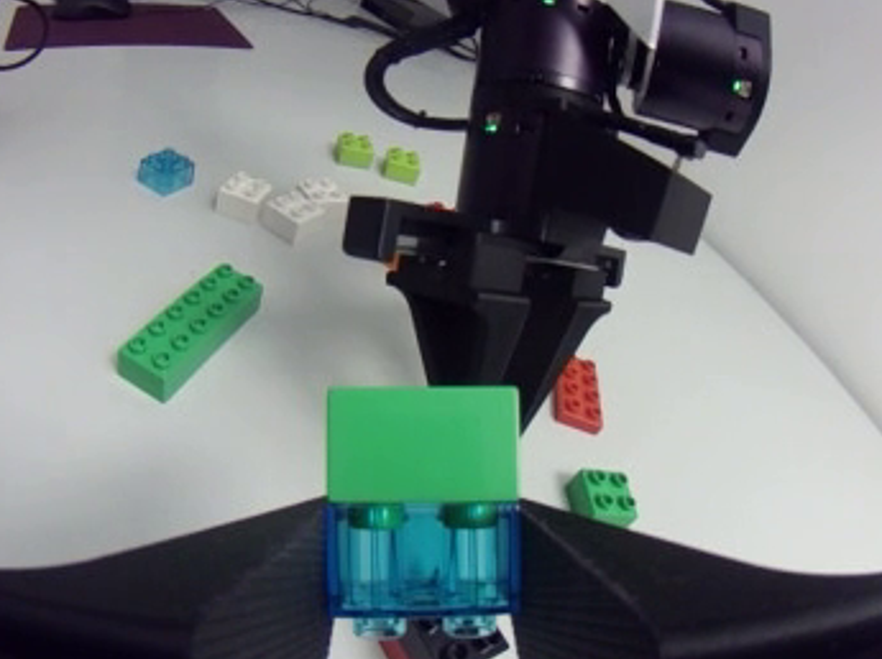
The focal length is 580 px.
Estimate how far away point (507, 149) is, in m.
0.210
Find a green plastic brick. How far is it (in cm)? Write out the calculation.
Location: (423, 440)
Opposite edges: (328, 444), (517, 444)
Apparent size = 517 − 328 = 189 px
True size ≈ 3.3 cm
Depth = focal length × true size ÷ apparent size = 580 × 3.3 ÷ 189 = 10.1 cm
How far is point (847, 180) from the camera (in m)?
0.592
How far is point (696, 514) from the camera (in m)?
0.350
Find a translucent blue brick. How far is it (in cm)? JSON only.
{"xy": [417, 555], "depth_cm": 9.5}
